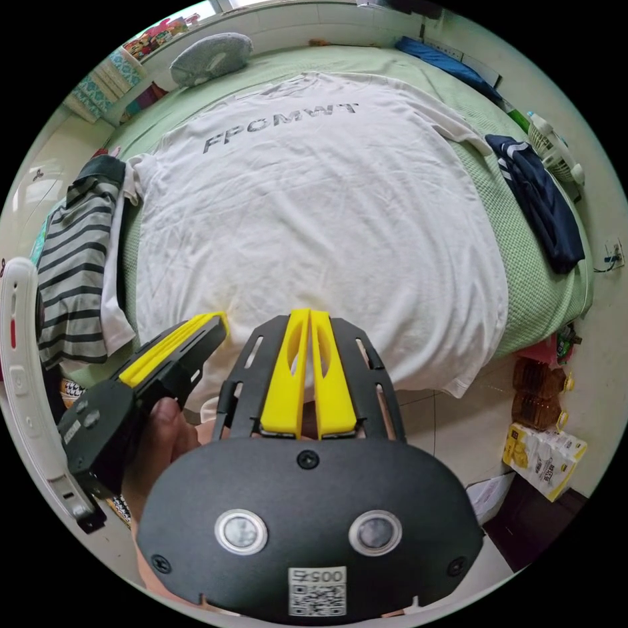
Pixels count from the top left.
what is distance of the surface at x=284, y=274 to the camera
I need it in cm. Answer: It's about 20.7 cm away.
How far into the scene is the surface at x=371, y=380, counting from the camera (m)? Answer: I'd estimate 0.074 m.
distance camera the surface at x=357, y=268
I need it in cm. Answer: 19.6 cm, roughly.
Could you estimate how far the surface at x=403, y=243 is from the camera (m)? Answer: Roughly 0.189 m from the viewpoint.
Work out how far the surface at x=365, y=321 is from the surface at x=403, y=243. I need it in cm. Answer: About 9.8 cm.
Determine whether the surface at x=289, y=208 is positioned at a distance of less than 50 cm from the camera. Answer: yes
